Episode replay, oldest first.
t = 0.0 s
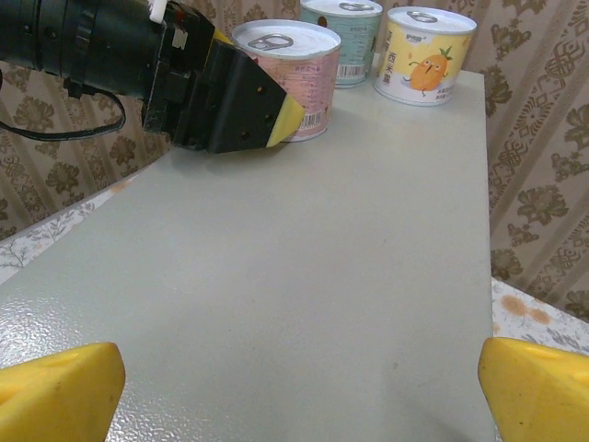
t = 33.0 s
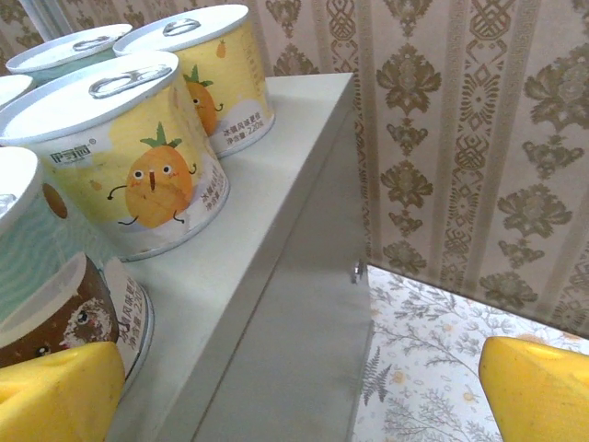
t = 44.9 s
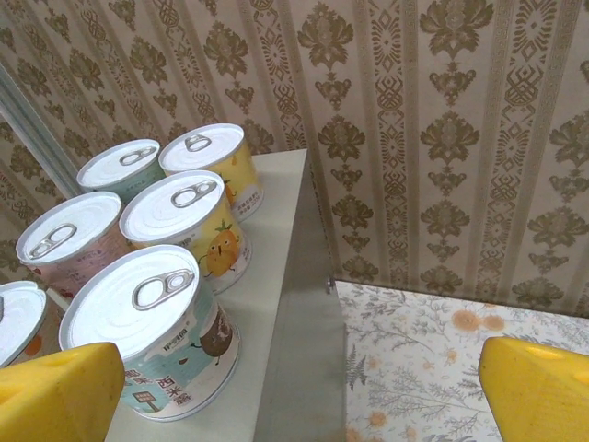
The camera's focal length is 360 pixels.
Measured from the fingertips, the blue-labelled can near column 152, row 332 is 10.1 centimetres away.
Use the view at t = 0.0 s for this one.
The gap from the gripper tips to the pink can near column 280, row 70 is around 18.9 centimetres.
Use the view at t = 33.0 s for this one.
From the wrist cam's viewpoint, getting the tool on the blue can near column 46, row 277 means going up.
